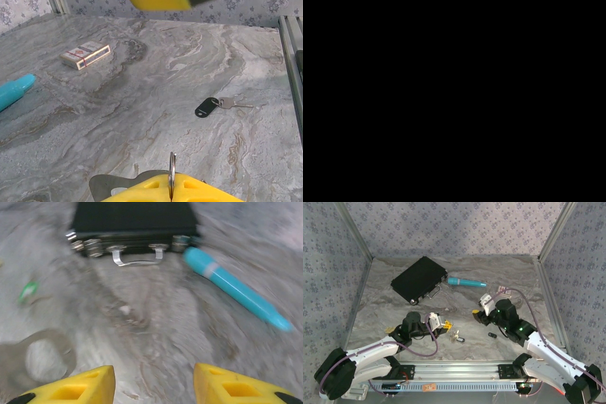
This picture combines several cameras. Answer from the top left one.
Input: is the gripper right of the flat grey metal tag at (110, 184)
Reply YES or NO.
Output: YES
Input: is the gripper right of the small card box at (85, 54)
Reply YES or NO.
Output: YES
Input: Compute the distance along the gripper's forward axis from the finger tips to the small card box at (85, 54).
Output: 382 millimetres from the fingertips.
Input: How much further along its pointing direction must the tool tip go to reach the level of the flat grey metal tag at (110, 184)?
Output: Something like 120 millimetres.
